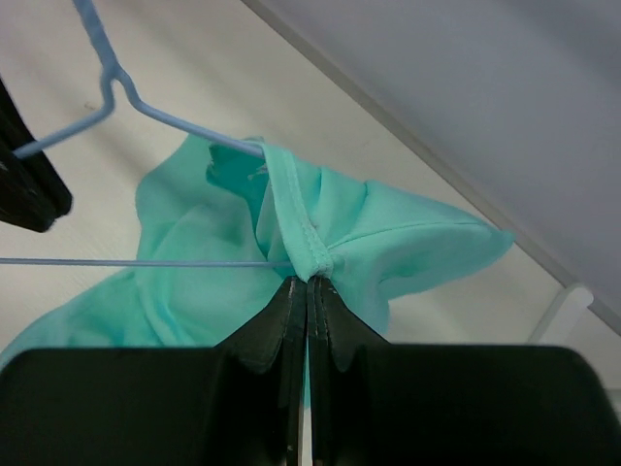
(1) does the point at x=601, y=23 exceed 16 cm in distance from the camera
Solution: Yes.
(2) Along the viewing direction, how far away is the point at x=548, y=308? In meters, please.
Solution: Approx. 0.519 m.
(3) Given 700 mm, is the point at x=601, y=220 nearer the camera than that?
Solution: Yes.
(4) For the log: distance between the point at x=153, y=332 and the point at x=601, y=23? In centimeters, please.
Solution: Approx. 51.9 cm.
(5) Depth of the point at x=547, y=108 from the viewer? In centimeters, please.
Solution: Approx. 42.3 cm.
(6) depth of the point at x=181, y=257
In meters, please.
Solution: Approx. 0.388 m.
